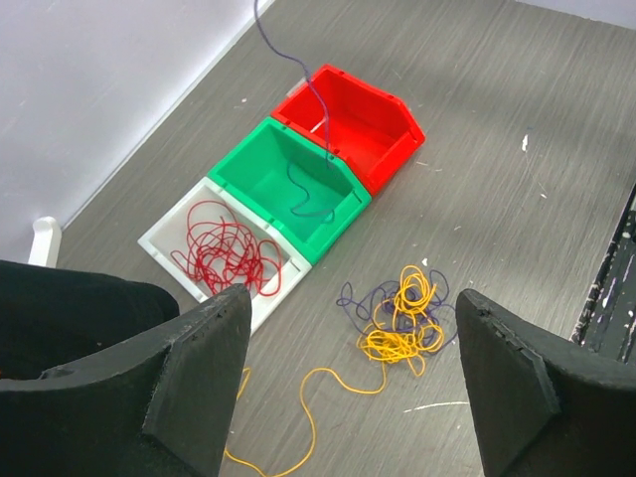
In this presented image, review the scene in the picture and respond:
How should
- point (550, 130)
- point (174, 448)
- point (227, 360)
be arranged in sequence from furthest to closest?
point (550, 130), point (227, 360), point (174, 448)

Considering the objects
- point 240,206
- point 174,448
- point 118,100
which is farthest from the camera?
point 118,100

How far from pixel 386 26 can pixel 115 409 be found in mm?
810

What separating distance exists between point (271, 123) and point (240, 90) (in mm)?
197

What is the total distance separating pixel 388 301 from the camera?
53.3cm

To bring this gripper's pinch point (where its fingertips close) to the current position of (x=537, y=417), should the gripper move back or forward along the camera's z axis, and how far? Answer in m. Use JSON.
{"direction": "back", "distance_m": 0.071}

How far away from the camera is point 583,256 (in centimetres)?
50.1

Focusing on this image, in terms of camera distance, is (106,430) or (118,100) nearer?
(106,430)

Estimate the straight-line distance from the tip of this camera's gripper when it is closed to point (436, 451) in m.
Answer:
0.38

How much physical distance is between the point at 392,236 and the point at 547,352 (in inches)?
19.45

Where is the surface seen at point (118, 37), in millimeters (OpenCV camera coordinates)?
(-295, -301, 669)

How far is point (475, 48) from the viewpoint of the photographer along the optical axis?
2.256ft

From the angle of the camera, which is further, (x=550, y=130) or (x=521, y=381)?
(x=550, y=130)

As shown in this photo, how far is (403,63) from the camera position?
2.315 ft

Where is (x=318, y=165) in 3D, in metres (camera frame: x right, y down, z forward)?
(0.002, -0.100, 0.591)

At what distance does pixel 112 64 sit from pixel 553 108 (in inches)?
26.19

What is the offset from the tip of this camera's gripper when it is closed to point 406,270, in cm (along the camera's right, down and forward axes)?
(10.4, 2.3, 39.7)

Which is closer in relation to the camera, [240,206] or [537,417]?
[537,417]

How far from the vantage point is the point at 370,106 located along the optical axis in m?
0.62

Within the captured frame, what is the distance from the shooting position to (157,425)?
8.3cm

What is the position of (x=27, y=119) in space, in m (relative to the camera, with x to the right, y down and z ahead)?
(-0.392, -0.161, 0.618)

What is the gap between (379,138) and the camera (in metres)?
0.65

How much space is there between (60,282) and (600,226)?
22.52 inches

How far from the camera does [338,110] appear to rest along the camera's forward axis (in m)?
0.68

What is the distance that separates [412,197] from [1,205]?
0.57m

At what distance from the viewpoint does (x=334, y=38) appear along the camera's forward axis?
768 mm

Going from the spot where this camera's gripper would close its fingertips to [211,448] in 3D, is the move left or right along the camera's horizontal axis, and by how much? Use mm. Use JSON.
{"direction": "left", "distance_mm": 39}
